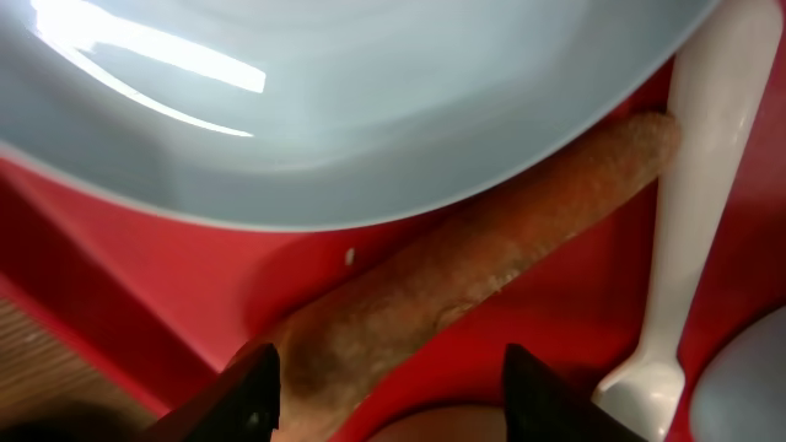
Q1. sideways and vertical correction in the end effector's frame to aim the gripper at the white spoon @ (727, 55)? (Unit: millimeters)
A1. It's 83 mm right and 66 mm up in the gripper's frame.

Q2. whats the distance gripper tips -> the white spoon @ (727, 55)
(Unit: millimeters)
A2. 112 mm from the fingertips.

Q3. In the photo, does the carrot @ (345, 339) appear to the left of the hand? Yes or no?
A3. yes

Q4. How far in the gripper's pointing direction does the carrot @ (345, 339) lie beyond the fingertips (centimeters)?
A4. Estimated 1 cm.

